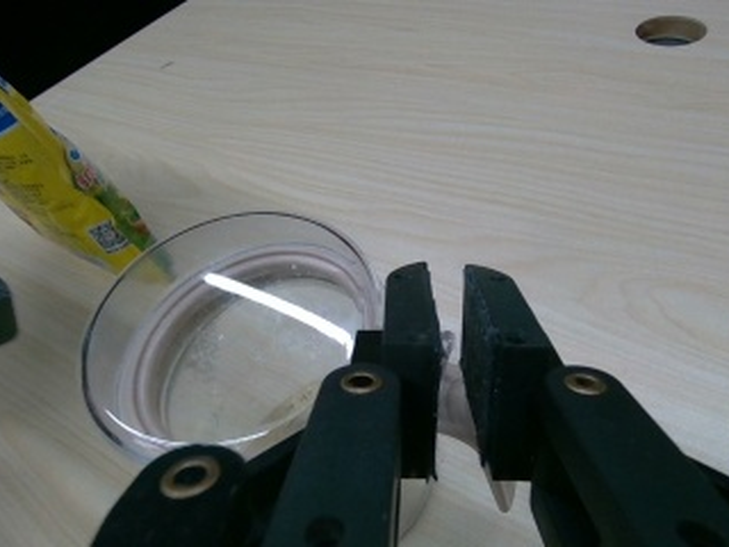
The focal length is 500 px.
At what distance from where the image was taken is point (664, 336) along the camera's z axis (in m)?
0.211

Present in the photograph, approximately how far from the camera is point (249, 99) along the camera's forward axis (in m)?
0.429

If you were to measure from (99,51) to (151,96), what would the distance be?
236 millimetres

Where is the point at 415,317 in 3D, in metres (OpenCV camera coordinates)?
(0.009, 0.008, 0.085)

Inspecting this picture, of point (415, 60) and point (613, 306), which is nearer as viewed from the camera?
point (613, 306)

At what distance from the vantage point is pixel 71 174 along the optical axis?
0.255 meters

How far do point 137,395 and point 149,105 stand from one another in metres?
0.410

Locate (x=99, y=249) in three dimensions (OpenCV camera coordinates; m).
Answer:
(-0.147, -0.013, 0.287)

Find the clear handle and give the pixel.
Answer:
(449, 395)

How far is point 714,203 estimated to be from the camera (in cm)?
25.0

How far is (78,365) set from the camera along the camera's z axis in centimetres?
27.7

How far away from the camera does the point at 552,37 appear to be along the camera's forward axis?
1.288ft

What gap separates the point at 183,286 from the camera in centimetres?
15.4

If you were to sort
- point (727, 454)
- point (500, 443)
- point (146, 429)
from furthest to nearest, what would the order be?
1. point (727, 454)
2. point (146, 429)
3. point (500, 443)

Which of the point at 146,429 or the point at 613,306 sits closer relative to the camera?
the point at 146,429

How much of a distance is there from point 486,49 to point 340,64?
4.96 inches

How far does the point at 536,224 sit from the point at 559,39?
0.211m

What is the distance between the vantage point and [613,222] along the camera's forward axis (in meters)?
0.258
